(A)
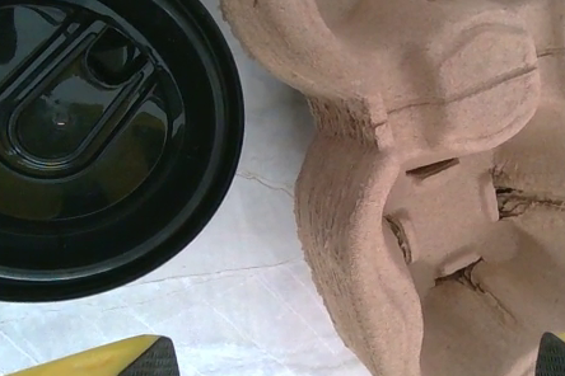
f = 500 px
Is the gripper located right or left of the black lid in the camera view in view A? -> right
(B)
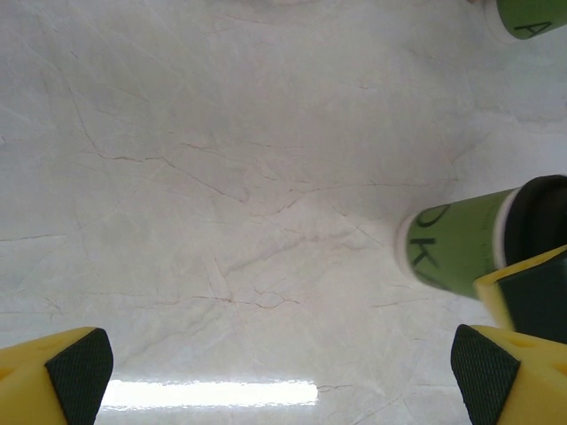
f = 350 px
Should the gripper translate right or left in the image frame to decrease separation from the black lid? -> right
